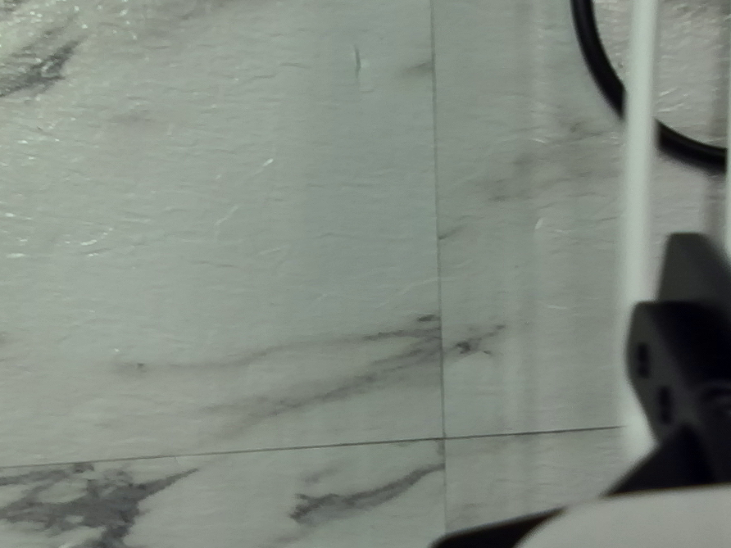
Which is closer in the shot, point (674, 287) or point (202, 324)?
point (674, 287)

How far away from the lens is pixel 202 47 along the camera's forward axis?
350mm

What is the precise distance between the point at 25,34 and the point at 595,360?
0.882 ft

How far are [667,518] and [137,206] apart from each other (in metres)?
0.31

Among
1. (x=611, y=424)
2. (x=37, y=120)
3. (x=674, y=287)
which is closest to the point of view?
(x=674, y=287)

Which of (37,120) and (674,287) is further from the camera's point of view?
(37,120)

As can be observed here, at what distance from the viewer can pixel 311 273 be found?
362mm

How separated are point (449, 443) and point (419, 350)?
4.4cm

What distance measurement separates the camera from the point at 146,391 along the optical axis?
1.181ft

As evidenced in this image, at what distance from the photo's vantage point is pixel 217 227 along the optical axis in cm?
35.7

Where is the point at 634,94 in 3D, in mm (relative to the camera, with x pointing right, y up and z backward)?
(113, 75, -366)

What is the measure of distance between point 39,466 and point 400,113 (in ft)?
0.69

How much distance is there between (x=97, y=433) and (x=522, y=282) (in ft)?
0.62

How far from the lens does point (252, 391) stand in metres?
0.36

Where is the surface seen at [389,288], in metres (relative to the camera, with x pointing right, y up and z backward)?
(0.010, -0.006, -0.366)

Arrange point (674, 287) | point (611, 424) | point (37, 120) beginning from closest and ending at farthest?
point (674, 287)
point (37, 120)
point (611, 424)

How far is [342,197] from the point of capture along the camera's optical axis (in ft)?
1.18

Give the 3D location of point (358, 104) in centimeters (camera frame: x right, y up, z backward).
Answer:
(-0.3, 6.9, -35.8)

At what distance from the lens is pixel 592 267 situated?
37.3 cm

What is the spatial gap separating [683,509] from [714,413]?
0.04 m

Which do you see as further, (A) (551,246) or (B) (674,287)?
(A) (551,246)

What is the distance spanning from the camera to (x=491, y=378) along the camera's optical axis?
37.4 centimetres

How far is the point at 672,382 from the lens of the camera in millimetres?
128
